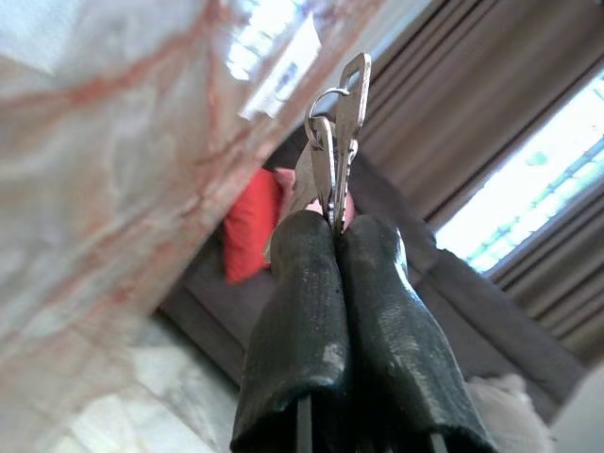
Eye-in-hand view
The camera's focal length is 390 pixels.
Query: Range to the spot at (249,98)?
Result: 34.7 centimeters.
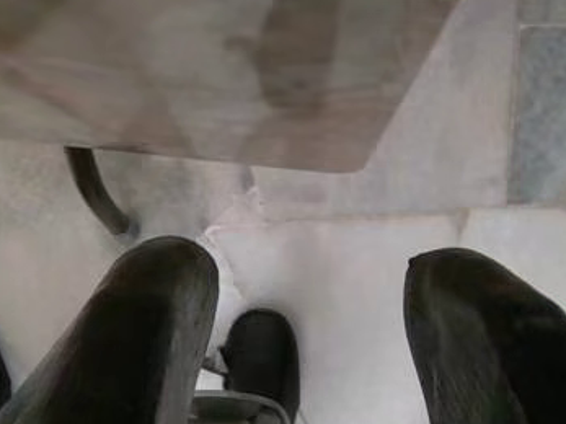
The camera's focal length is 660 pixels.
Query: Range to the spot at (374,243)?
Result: 64.3 centimeters.
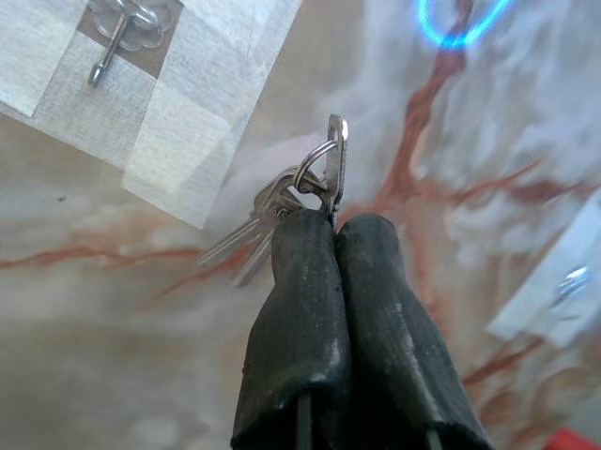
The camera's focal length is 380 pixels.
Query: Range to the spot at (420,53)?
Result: 15.5 centimeters.
